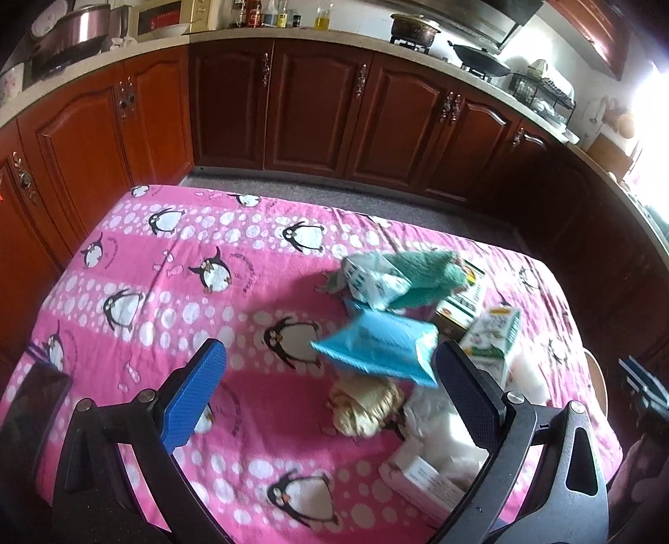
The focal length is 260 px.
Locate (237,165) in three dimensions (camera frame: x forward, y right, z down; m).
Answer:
(1.169, -0.479, -0.556)

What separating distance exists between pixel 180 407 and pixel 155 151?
1099mm

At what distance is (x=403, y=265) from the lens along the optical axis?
0.756 feet

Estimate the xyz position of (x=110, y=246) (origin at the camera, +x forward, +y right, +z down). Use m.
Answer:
(0.245, -0.290, -0.036)

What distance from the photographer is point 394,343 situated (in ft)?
0.56

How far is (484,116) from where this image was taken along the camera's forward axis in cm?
90.1

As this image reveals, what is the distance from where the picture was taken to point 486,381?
76 mm

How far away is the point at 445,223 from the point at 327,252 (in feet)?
4.05

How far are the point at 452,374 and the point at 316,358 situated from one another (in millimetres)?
152

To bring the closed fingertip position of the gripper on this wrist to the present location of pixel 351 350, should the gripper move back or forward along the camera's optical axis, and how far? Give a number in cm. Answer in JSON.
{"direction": "forward", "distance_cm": 4.3}

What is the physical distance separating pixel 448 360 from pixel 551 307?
15.77 inches

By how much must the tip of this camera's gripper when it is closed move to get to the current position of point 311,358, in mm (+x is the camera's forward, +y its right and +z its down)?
(95, -18, 41)

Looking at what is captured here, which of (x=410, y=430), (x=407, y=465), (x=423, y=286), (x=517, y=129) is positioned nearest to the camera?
(x=407, y=465)

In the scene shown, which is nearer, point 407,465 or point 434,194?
point 407,465

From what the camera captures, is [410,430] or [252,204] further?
[252,204]

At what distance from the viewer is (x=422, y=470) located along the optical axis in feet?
0.43

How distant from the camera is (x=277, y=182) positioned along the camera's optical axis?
126.0 centimetres

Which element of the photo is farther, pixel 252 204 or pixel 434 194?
pixel 434 194

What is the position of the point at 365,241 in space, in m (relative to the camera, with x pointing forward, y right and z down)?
(0.331, 0.044, -0.043)

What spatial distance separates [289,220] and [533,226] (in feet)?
5.31

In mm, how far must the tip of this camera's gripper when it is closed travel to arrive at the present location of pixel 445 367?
59

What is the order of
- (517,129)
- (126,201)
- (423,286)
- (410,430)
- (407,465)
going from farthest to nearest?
(517,129)
(126,201)
(423,286)
(410,430)
(407,465)

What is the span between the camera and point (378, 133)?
3.434ft

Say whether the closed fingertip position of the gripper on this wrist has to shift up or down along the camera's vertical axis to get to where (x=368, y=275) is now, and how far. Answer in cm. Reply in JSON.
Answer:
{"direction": "up", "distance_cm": 3.4}

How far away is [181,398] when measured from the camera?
0.07 m

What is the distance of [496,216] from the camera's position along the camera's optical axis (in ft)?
4.52

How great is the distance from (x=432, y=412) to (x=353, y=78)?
1137 millimetres
